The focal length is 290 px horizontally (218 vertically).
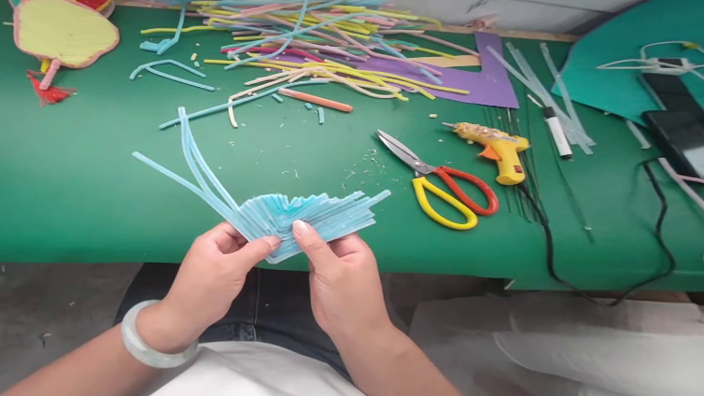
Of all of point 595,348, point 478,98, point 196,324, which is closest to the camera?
point 196,324

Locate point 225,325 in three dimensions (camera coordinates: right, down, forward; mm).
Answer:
(-177, 238, 408)

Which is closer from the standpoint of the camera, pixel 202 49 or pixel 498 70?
pixel 202 49

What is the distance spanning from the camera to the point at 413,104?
0.520 meters

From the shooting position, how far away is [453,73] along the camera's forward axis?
57.8 cm

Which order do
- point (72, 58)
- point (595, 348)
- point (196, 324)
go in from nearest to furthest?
point (196, 324)
point (72, 58)
point (595, 348)

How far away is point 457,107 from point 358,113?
176 millimetres

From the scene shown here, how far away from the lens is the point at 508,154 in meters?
0.520

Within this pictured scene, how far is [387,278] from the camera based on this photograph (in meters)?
1.204

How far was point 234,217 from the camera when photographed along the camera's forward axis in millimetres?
252

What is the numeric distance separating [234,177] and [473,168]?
1.154ft

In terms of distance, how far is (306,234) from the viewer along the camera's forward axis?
25.4cm

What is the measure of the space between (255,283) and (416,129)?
0.412 metres

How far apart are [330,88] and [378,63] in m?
0.116

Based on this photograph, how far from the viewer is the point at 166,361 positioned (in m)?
0.211

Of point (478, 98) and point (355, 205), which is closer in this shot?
point (355, 205)

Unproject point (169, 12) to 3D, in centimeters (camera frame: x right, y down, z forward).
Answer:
(-32.2, -45.5, 41.8)

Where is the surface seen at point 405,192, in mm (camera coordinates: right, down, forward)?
(64, -11, 452)

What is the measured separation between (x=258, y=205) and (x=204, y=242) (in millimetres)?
64

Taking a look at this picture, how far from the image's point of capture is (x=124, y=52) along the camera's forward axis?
35.4 cm

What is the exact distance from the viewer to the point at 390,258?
1.365ft

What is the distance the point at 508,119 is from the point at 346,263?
1.571ft
